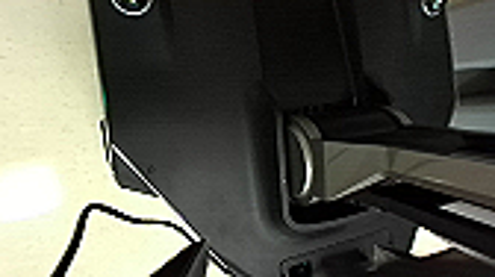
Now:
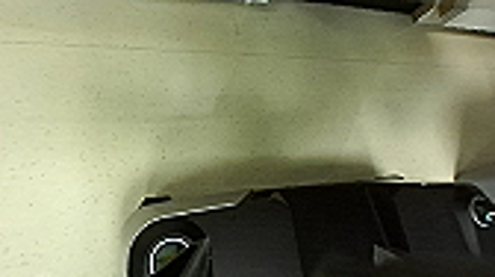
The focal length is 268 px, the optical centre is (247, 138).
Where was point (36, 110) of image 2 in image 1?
out of view
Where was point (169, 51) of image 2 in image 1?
out of view
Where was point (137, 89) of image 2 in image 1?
out of view
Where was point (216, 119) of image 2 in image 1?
out of view
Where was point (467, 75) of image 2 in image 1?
out of view
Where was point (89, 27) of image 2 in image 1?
out of view
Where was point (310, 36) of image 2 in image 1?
out of view
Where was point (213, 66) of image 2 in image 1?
out of view
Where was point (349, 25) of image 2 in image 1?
out of view
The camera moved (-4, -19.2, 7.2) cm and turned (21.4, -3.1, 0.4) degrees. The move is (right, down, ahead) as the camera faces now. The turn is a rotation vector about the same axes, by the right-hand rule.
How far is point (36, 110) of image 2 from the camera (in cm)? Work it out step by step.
In image 1: out of view, so can't triangulate
Depth ≈ 59.5 cm
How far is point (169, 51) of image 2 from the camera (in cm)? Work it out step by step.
In image 1: out of view, so can't triangulate
Depth ≈ 71.0 cm
